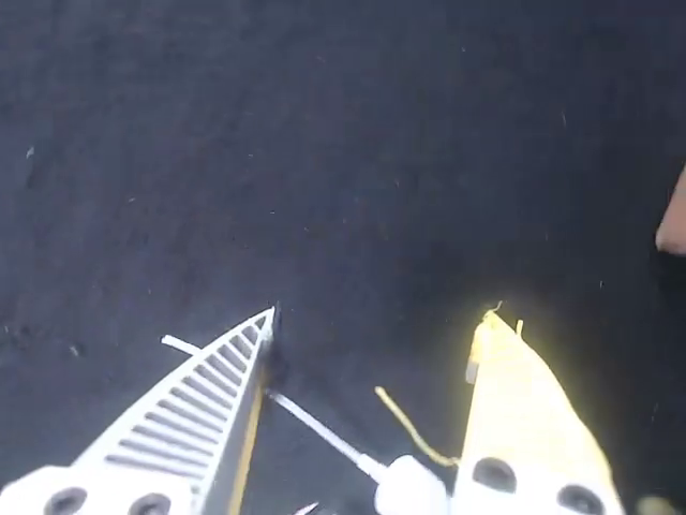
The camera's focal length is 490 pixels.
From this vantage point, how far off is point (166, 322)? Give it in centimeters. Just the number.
20.5
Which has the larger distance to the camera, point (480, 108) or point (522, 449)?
point (480, 108)
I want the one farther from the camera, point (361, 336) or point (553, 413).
point (361, 336)
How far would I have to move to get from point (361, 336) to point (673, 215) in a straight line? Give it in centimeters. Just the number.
13.0
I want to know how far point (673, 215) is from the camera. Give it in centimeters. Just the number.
18.8
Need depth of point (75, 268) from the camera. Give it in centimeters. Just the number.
20.6
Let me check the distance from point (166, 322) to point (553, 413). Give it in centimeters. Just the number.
15.9
